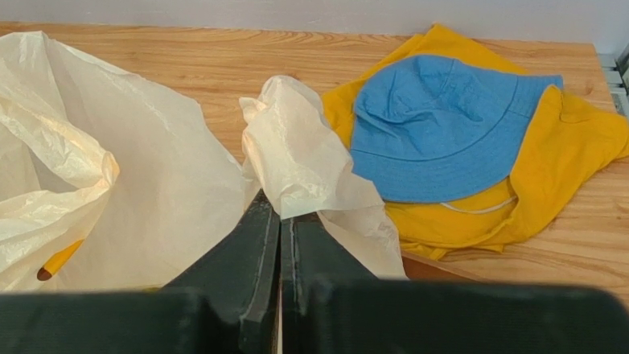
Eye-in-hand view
Question: Okay, the point at (x=201, y=286) versus the point at (x=228, y=67): which one's closer to the camera?
Answer: the point at (x=201, y=286)

Question: Based on this photo, what's the distance between the orange-yellow cloth at (x=569, y=137) and the blue hat at (x=442, y=113)?
Answer: about 146 millimeters

Question: need distance the point at (x=228, y=67) to the point at (x=413, y=305)
Answer: about 684 millimeters

Question: How much is the distance from the point at (x=201, y=286) to the point at (x=437, y=262)?
Answer: about 442 millimeters

Question: Depth estimate for the blue hat at (x=442, y=113), please.
Answer: about 601 millimeters

Question: Can you tell me which is farther away, the orange-yellow cloth at (x=569, y=137) or the point at (x=321, y=16)?
Answer: the point at (x=321, y=16)

Question: Using depth, how far is the point at (x=321, y=16) from the point at (x=81, y=47)?
Answer: about 345 millimeters

Question: From the camera's point of view, is the point at (x=81, y=47) more than 1000 millimeters away? Return a boolean.
Answer: false

